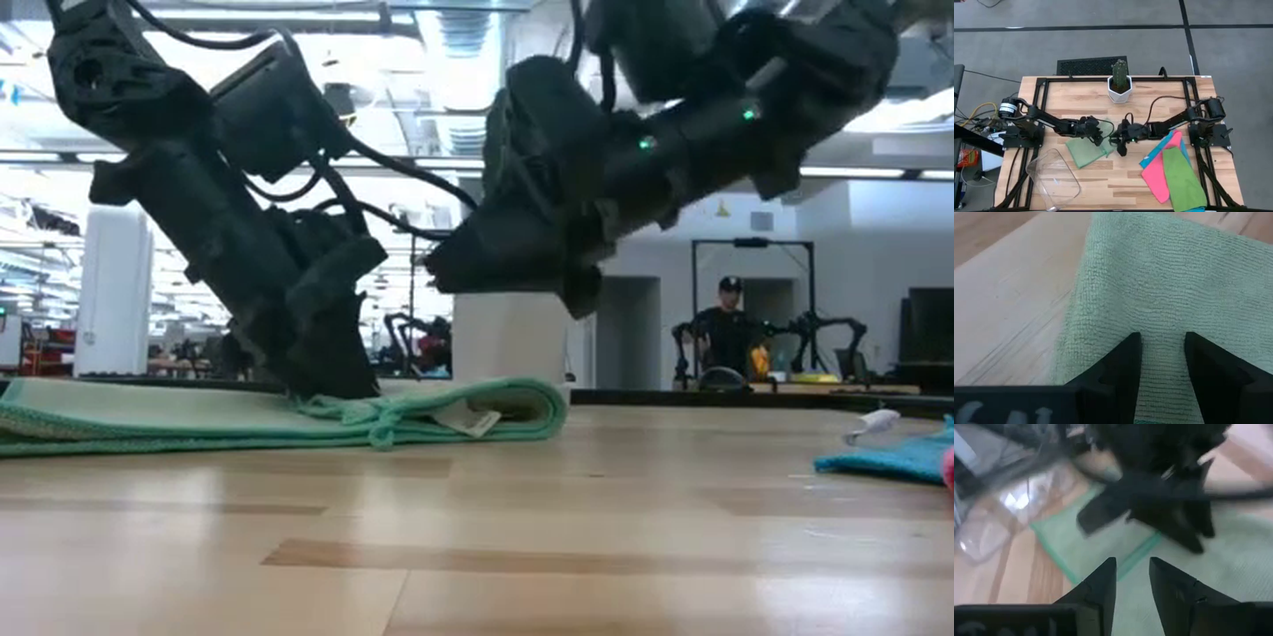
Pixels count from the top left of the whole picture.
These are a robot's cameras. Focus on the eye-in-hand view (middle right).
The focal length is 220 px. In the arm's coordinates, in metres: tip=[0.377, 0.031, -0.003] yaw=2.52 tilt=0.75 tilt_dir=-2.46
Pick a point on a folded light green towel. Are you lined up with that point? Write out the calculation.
Folded light green towel: at (1207, 282)
Where the gripper would land if lowered vertically: (1160, 343)
Gap right in the image ≈ 0.029 m
Gap up in the image ≈ 0.035 m
Image right, in the arm's axes = (cos(yaw), sin(yaw)) = (cos(2.52), sin(2.52)) = (-0.813, 0.582)
Image up, in the arm's axes = (-sin(yaw), cos(yaw)) = (-0.582, -0.813)
Move = gap right × image right + gap up × image up = 0.029 × (-0.813, 0.582) + 0.035 × (-0.582, -0.813) = (-0.044, -0.012) m
New position = tip + move = (0.377, 0.031) + (-0.044, -0.012) = (0.333, 0.019) m
Length of the move = √((-0.044)² + (-0.012)²) = 0.046 m
Lined up (within 0.02 m)? 0.046 ≥ 0.02, so no
